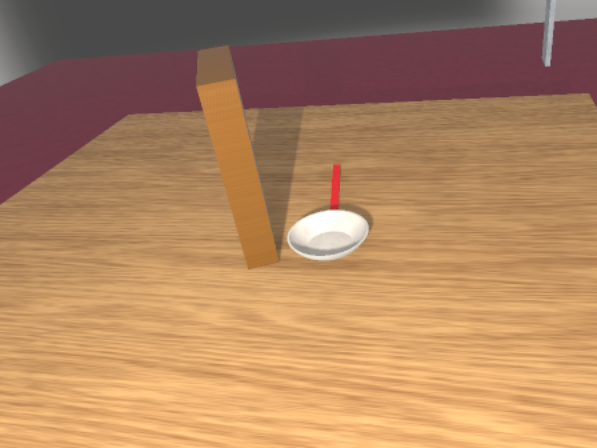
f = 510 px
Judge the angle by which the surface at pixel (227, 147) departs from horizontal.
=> 90 degrees
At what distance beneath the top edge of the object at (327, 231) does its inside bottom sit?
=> 20 mm
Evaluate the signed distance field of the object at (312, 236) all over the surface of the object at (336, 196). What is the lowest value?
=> 27 mm
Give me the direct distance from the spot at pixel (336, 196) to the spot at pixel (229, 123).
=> 257 mm
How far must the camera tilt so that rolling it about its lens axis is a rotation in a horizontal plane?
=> 58 degrees
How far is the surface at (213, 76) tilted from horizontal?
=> 1 degree
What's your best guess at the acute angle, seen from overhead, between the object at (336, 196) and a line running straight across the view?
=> 85 degrees
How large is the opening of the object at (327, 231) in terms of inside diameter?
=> 99 mm
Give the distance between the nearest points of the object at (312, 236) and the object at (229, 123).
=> 16 mm
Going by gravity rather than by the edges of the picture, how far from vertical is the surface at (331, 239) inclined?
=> 90 degrees
